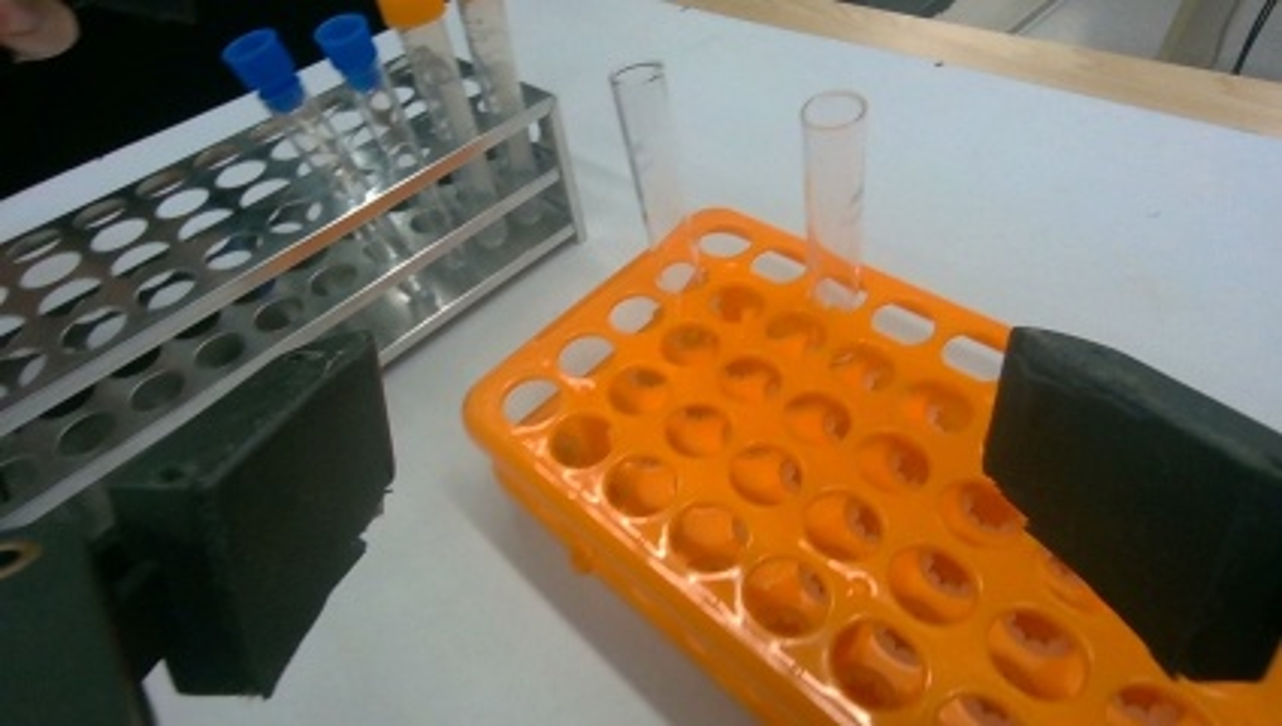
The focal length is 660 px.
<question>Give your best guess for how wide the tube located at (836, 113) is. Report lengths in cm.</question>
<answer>1.4 centimeters</answer>
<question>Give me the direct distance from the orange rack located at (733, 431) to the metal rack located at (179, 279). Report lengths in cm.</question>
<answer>18.9 centimeters</answer>
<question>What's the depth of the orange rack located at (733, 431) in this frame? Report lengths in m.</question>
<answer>0.176 meters</answer>
